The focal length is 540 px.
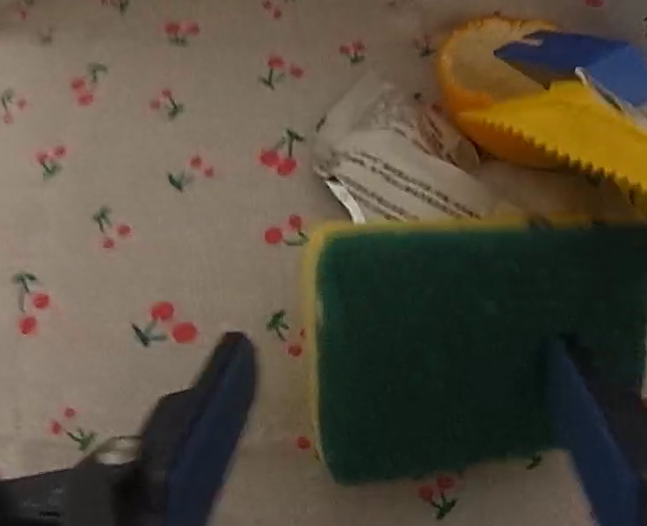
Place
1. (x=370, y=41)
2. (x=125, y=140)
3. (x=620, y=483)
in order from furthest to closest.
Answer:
1. (x=370, y=41)
2. (x=125, y=140)
3. (x=620, y=483)

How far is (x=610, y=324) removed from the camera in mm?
111

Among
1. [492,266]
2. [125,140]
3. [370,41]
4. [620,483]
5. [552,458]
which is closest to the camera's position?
[620,483]

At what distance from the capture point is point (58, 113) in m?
0.17

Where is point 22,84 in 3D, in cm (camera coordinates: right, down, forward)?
(-11.2, -6.0, 16.7)

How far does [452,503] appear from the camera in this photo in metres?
0.14

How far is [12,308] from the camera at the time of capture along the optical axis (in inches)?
5.41

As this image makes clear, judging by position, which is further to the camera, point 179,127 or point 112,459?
point 179,127

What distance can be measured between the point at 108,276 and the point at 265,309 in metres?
0.05

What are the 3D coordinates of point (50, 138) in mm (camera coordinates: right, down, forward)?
(-92, -38, 161)

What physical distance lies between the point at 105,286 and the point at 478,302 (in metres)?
0.10

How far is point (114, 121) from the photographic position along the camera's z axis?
16.8 cm

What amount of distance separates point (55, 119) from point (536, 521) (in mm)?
196

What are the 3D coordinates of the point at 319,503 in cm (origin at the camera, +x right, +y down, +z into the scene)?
(-0.3, 6.3, 13.1)

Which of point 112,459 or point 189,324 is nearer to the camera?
point 112,459

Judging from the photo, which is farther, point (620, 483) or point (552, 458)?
point (552, 458)

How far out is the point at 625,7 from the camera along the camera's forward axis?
16.4 centimetres

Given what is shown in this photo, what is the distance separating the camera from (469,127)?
166 millimetres

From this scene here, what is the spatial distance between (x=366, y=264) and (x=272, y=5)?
13.4cm

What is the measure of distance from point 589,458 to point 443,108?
0.14m

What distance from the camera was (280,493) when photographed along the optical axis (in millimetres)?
131

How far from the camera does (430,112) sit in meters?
0.18

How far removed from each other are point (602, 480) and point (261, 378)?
0.09m
